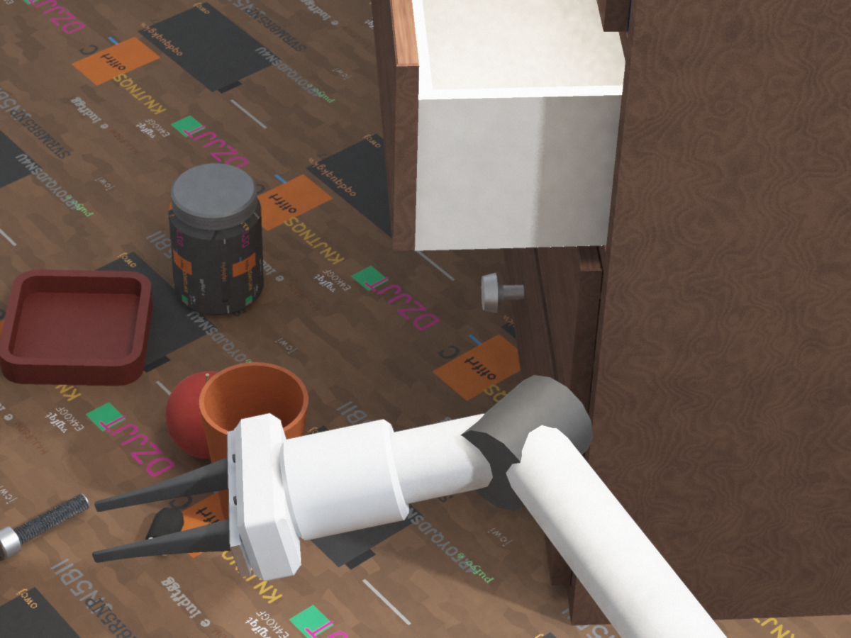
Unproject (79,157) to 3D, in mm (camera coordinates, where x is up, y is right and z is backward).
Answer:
(128, -275, -1750)

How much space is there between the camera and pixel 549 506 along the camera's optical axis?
1.134 m

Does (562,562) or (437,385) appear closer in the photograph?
(562,562)

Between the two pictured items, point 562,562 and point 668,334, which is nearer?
point 668,334

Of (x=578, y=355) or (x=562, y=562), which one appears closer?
(x=578, y=355)

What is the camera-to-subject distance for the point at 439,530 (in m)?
1.468

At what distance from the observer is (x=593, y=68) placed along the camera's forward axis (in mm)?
1340

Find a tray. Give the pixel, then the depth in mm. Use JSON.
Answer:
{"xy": [76, 327], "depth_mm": 1600}

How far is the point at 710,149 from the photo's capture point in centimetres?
115.2

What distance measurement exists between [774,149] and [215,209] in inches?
20.45

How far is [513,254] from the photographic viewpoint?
1.581 metres

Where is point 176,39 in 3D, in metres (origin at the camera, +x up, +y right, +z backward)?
(0.237, -0.212, -1.871)

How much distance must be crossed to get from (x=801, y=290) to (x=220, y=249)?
19.48 inches

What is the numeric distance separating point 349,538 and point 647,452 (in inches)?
9.76

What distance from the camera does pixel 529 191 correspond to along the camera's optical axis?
1193 mm

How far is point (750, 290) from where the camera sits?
1222 mm

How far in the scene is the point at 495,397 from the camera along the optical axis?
5.124 feet

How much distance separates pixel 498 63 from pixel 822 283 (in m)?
0.252

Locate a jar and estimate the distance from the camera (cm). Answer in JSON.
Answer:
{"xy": [216, 239], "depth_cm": 156.2}
